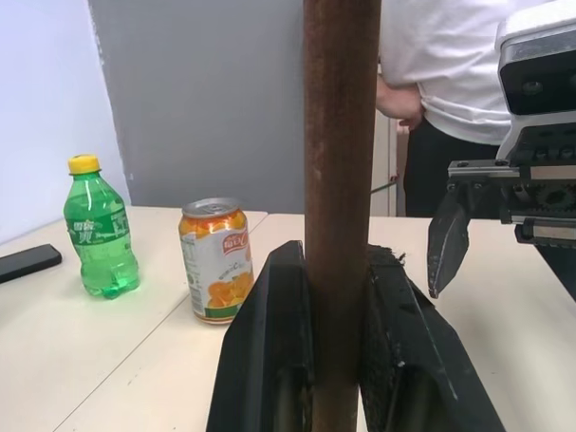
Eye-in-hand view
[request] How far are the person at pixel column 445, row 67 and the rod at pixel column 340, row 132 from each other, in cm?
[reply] Somewhere around 72.6 centimetres.
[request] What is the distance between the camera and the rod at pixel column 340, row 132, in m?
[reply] Estimated at 0.065 metres.
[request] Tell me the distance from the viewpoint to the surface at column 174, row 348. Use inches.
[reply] 13.2 inches, roughly.
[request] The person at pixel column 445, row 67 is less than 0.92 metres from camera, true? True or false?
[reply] true
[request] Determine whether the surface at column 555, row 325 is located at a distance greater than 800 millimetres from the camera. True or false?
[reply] false
